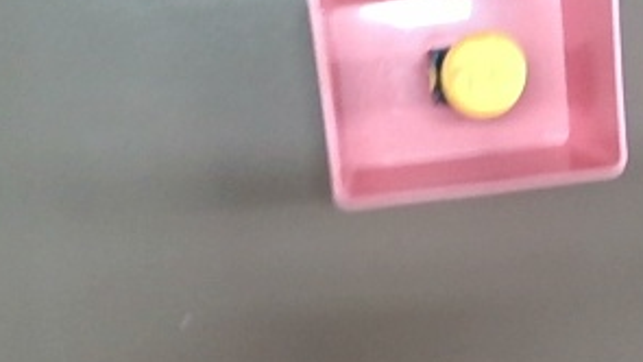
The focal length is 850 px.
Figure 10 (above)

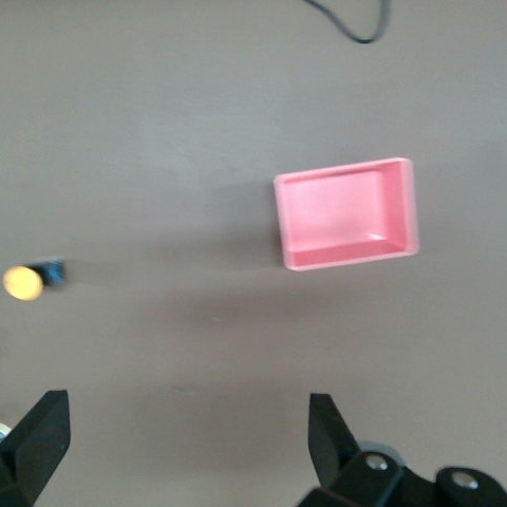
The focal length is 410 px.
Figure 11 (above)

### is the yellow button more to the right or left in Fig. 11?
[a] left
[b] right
[a]

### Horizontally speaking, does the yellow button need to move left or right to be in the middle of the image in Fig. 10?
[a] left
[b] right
[a]

